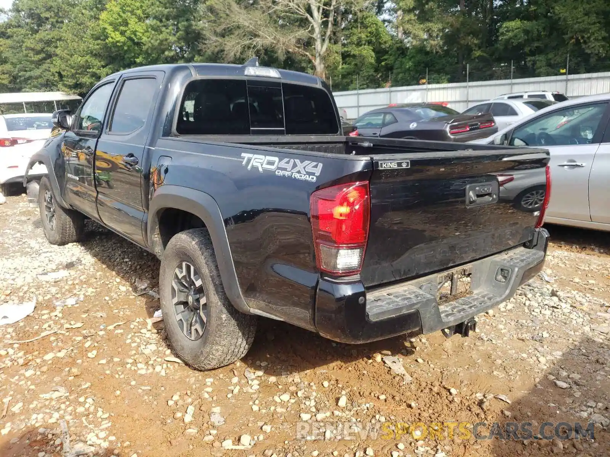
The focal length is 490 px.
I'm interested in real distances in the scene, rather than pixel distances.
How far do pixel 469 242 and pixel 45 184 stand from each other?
5.27m

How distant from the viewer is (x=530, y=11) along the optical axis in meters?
26.0

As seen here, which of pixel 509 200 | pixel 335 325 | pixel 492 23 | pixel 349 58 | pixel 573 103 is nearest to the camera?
pixel 335 325

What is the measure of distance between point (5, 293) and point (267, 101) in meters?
3.11

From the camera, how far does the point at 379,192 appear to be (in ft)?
7.55

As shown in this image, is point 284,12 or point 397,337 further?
point 284,12

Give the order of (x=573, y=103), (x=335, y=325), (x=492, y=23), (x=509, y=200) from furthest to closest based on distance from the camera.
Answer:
(x=492, y=23) → (x=573, y=103) → (x=509, y=200) → (x=335, y=325)

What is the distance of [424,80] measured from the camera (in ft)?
96.8

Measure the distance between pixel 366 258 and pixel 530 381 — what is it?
62.8 inches

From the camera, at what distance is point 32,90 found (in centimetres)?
5631

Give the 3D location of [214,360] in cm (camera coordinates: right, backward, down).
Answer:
(-57, -308, 83)

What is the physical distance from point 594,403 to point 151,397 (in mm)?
2666

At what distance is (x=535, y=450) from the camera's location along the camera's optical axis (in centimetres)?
250

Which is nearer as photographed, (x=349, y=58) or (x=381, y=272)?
(x=381, y=272)

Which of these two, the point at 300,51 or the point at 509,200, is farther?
the point at 300,51

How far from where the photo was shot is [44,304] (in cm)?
441

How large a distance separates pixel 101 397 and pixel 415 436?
75.1 inches

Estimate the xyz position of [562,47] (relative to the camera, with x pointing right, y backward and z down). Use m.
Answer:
(12.53, -23.66, -8.79)

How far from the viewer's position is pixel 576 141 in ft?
17.4

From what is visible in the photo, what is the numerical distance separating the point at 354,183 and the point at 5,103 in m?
50.1

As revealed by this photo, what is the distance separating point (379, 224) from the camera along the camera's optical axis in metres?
2.35

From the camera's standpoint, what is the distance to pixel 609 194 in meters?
4.91

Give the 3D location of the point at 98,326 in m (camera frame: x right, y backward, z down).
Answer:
(-1.68, -3.98, 0.80)
